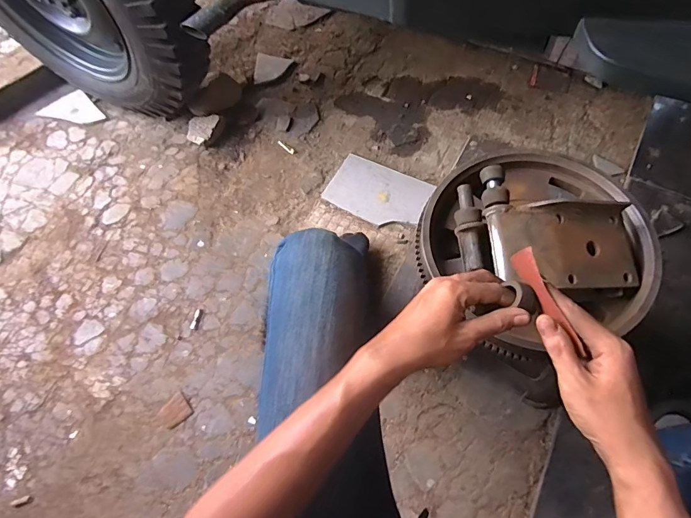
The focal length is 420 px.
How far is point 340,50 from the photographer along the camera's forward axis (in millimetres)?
1359

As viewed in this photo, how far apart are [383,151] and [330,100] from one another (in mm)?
261

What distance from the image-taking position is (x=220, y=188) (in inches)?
44.28

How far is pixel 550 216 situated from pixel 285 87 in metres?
1.027

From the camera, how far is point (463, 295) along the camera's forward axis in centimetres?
35.3

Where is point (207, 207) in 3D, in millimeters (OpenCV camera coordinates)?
(-345, -132, 1102)

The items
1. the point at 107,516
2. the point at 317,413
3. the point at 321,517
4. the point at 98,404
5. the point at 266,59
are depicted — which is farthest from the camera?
the point at 266,59

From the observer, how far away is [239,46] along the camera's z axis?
143.0 centimetres

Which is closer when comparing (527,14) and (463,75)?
(527,14)

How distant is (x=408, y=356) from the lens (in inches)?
13.62

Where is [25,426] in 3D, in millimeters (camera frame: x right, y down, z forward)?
(-620, 328, 881)

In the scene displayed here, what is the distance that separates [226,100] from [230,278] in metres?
0.581

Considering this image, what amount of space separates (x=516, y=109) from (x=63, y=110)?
1.322 m

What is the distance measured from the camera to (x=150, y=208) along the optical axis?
1.111 metres

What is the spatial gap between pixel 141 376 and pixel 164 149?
631 mm

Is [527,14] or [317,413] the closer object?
[317,413]

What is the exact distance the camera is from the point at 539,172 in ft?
2.102

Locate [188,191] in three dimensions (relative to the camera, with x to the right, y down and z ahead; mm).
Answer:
(-398, -174, 1126)

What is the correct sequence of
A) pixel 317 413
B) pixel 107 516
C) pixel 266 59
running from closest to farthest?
pixel 317 413 → pixel 107 516 → pixel 266 59

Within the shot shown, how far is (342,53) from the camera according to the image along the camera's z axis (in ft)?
4.442

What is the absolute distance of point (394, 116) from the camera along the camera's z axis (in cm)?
120.0

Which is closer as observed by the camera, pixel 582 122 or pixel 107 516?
pixel 107 516

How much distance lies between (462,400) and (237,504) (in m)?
0.583
